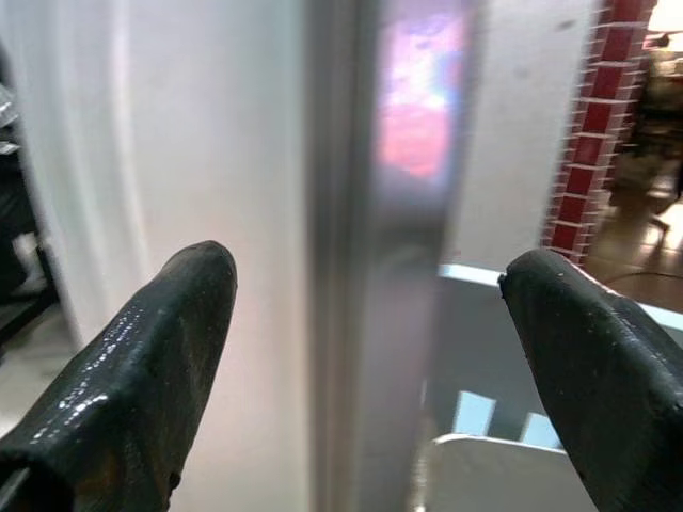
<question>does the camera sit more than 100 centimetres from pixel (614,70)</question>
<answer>no</answer>
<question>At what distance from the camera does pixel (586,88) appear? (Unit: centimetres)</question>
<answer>65.9 centimetres.</answer>
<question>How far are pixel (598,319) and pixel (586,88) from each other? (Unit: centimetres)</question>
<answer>My estimate is 72.7 centimetres.</answer>
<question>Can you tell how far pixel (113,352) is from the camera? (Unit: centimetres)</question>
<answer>I'd say 6.0 centimetres.</answer>
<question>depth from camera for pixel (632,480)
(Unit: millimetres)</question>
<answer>Approximately 62 millimetres.</answer>
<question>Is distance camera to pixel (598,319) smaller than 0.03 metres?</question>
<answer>no</answer>
